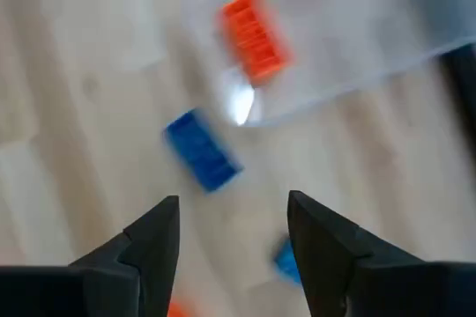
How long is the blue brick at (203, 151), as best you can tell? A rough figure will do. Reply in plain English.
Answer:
66 millimeters or so.
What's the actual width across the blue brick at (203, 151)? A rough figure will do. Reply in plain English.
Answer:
Just about 32 millimeters.
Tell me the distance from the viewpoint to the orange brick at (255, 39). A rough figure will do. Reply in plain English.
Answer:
The depth is 223 millimeters.
